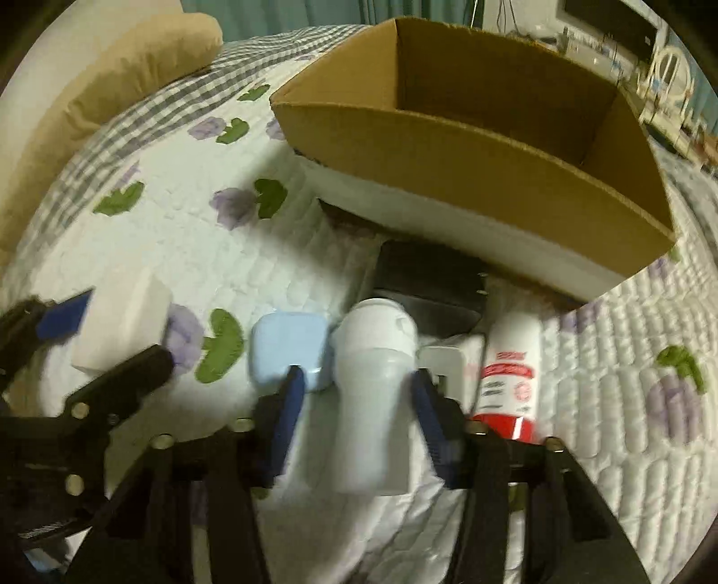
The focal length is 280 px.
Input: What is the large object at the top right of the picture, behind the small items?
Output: It is an open cardboard box, brown inside with some white on its outside.
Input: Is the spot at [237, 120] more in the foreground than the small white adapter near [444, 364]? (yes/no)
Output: no
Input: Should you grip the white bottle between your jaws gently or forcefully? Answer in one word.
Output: Gently
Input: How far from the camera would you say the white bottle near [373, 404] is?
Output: ~0.11 metres
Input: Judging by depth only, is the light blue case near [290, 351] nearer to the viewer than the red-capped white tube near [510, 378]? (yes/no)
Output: no
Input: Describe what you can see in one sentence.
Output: Black gripper jaws with blue tips are around a white bottle on a flowered white quilt, with a light blue case, a black block, a red and white tube and an open cardboard box nearby, while another gripper on the left holds a small white object.
